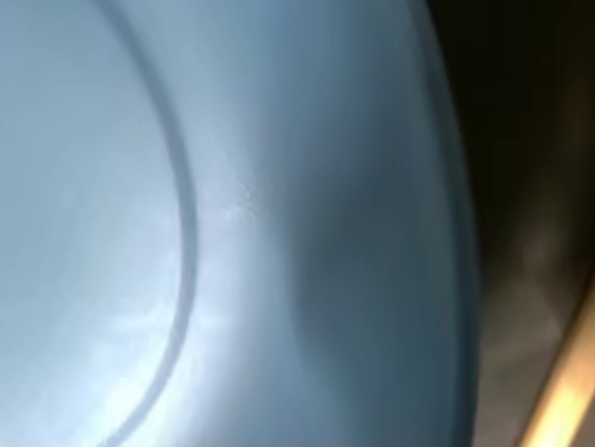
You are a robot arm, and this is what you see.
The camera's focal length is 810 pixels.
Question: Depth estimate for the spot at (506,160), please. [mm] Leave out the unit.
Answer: 117

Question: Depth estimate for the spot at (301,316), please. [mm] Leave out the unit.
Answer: 126

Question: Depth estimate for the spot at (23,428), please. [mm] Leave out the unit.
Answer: 145

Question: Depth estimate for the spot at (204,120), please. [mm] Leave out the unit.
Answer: 123

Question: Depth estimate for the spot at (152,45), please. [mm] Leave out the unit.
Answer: 121

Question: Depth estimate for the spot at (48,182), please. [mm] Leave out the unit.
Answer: 130

